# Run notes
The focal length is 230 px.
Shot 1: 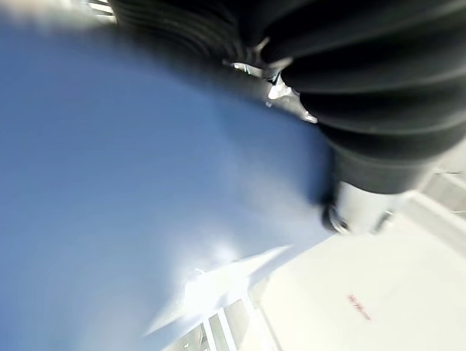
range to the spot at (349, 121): 2.5 in
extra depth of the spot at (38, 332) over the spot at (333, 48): 1.3 in
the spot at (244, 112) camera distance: 2.7 in
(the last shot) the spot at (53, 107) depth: 2.0 in
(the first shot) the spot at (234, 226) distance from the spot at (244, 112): 2.0 in
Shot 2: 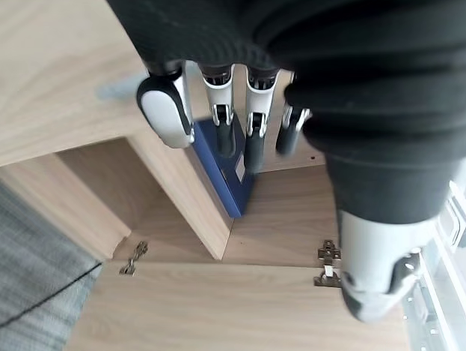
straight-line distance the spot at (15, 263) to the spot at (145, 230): 12.0 in
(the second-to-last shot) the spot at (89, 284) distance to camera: 3.3 in
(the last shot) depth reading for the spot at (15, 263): 22.4 in
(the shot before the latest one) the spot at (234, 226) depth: 3.9 in
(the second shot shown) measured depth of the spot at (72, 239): 25.6 in
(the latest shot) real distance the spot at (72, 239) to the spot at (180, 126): 27.7 in
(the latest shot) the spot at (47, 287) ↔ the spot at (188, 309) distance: 16.3 in
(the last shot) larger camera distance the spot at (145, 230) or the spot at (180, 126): the spot at (145, 230)
